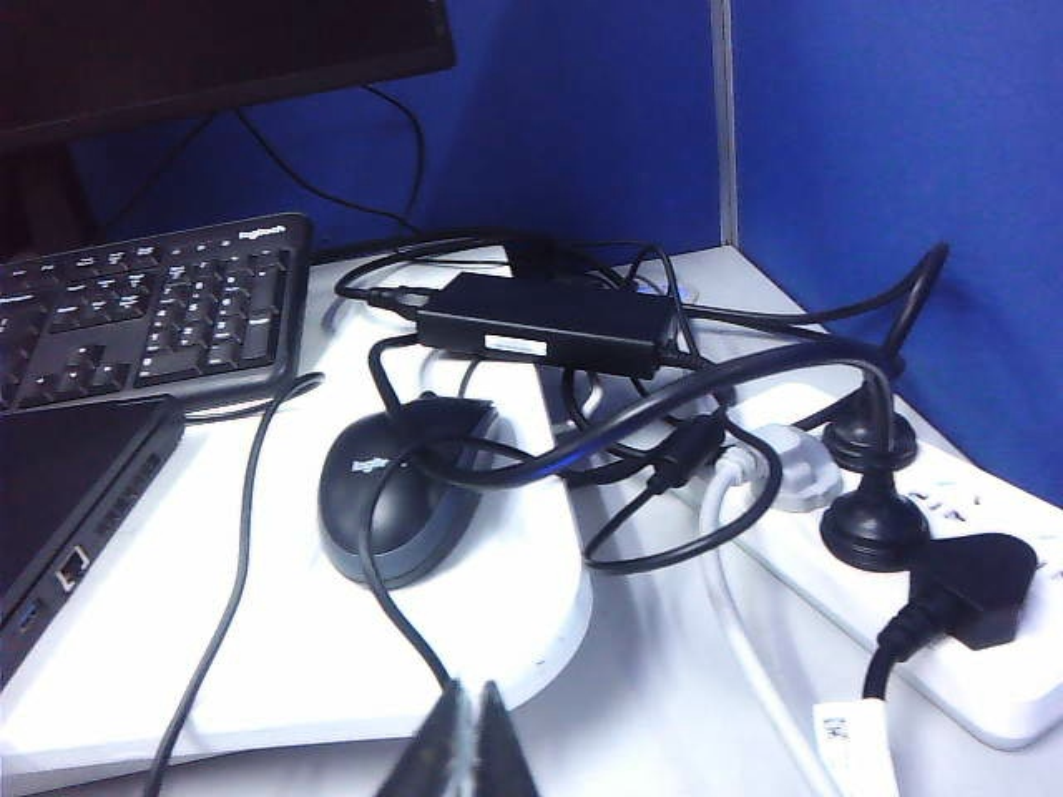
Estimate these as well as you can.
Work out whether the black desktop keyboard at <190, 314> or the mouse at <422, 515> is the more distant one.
The black desktop keyboard.
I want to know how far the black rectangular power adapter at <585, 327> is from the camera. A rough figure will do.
40 cm.
